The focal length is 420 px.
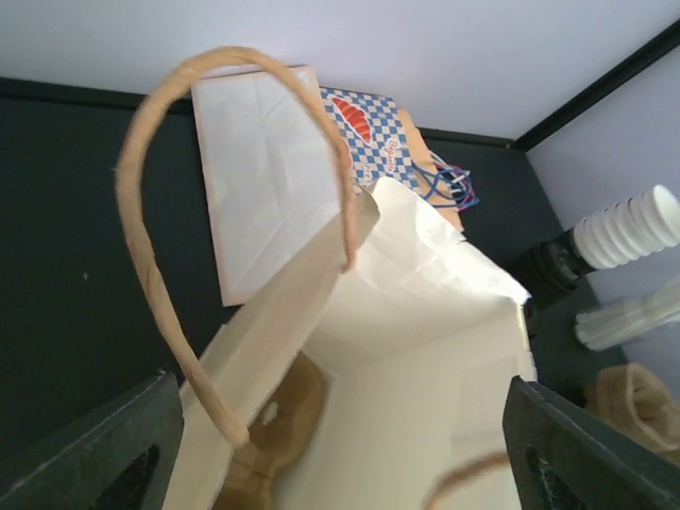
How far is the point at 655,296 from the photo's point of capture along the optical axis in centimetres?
61.7

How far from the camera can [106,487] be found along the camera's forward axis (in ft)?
0.224

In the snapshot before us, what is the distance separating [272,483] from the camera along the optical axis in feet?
1.107

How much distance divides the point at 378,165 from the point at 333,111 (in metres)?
0.093

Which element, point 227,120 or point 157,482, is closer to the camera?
point 157,482

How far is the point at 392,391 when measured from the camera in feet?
0.947

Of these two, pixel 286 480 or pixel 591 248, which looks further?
pixel 591 248

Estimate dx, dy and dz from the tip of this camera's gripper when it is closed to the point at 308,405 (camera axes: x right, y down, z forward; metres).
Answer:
(-0.030, 0.099, 0.276)

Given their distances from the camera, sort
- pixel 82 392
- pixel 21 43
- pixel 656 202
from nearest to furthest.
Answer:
1. pixel 82 392
2. pixel 21 43
3. pixel 656 202

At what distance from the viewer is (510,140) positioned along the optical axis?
36.24 inches

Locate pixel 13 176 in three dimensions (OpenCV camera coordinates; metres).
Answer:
(-0.293, -0.072, 0.367)

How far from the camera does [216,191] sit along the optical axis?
450mm

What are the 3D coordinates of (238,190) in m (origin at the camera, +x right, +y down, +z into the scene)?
(-0.112, -0.073, 0.452)

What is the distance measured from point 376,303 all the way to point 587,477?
8.12 inches

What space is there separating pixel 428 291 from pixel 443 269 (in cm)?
2.0

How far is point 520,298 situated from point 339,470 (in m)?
0.177

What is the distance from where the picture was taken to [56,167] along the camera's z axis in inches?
15.33

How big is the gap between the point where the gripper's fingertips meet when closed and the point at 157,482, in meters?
0.042

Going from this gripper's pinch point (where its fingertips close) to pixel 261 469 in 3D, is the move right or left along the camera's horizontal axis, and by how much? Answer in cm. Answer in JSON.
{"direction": "left", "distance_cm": 6.5}

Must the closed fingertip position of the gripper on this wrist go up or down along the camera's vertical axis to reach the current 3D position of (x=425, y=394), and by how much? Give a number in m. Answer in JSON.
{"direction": "down", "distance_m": 0.051}

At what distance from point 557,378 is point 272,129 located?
0.551 m

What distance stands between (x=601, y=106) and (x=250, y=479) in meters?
0.891

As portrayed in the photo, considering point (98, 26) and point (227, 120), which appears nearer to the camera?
point (98, 26)

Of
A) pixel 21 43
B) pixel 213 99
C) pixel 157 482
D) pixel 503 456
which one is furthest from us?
pixel 213 99

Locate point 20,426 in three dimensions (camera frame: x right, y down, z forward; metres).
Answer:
(-0.236, 0.124, 0.302)

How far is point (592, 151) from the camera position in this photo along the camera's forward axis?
0.833 m

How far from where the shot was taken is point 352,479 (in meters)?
0.277
